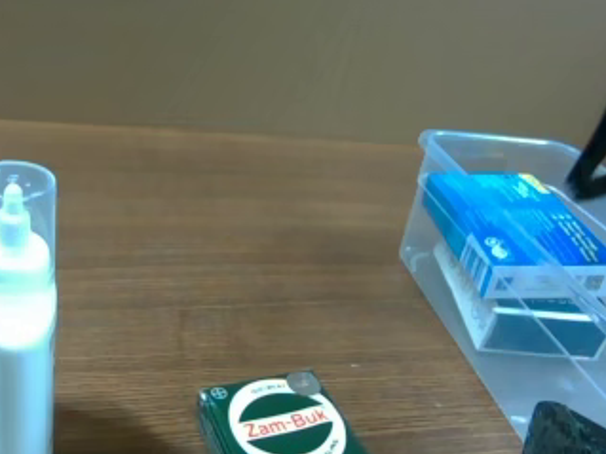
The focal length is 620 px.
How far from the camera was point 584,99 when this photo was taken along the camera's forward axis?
2.434 ft

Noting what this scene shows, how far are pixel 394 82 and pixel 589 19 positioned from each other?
22.0 cm

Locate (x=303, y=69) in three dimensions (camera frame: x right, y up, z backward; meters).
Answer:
(-0.002, 0.158, -0.621)

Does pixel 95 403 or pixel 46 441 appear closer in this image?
pixel 46 441

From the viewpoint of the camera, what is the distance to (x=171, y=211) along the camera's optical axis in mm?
476

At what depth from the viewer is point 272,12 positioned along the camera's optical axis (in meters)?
0.581

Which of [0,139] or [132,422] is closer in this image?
[132,422]

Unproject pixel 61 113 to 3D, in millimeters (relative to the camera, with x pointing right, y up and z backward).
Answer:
(-233, 110, -569)

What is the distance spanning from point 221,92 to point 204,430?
39.3 cm

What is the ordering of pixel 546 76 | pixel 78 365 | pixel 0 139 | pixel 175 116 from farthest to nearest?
pixel 546 76, pixel 175 116, pixel 0 139, pixel 78 365

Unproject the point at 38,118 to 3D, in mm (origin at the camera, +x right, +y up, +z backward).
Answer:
(-254, 104, -566)

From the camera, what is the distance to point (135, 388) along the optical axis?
1.040 ft

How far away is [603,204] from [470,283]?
0.432 ft

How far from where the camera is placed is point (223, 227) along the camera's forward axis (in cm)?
47.3

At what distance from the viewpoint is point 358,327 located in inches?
15.90

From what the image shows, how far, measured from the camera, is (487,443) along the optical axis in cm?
34.4

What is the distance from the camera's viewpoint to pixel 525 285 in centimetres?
37.1

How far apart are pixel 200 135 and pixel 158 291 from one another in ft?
0.838

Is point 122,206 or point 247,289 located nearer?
point 247,289

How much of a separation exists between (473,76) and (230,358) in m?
0.464

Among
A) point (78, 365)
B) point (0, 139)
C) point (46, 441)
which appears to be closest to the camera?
point (46, 441)

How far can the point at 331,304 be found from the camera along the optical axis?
1.370ft

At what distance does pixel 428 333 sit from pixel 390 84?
12.88 inches
